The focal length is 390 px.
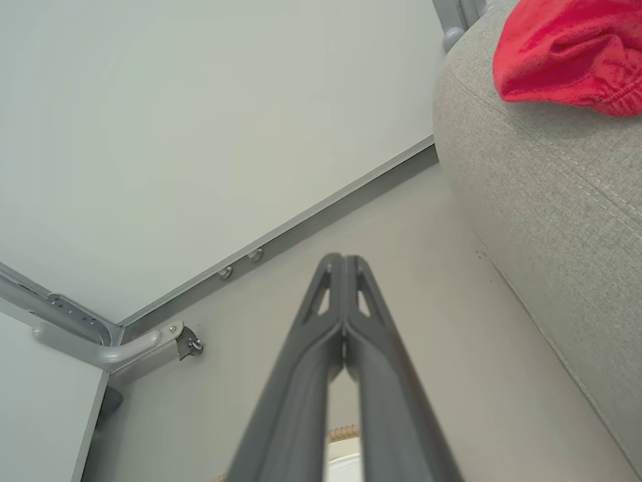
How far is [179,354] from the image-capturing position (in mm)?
808

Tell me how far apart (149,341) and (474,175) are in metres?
0.748

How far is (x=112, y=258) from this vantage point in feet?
2.719

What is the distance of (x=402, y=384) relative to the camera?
66 millimetres

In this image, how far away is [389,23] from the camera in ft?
1.988

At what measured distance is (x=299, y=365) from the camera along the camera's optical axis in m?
0.071

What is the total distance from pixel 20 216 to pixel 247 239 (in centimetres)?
42.7

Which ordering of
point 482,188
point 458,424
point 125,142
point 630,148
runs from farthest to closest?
point 125,142 > point 458,424 > point 482,188 > point 630,148

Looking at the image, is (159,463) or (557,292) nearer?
(557,292)

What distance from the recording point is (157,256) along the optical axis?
0.841 meters

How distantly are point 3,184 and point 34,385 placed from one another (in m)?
0.367

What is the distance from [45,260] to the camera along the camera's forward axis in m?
0.806

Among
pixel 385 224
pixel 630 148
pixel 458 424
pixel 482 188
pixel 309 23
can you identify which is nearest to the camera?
pixel 630 148

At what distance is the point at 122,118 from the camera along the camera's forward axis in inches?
25.34

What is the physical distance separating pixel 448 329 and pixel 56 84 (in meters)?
0.702

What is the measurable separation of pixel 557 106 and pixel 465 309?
0.379 metres

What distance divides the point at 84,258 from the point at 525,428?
2.762ft

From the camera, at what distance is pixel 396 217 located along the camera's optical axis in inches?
30.27

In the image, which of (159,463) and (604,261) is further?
(159,463)

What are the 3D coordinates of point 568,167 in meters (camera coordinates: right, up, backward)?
(0.153, 0.045, -0.233)

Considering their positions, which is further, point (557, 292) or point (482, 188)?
point (482, 188)

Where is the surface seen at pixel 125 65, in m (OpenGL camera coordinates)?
(-0.301, 0.270, -0.591)

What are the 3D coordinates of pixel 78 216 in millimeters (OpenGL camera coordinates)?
(-468, 48, -752)
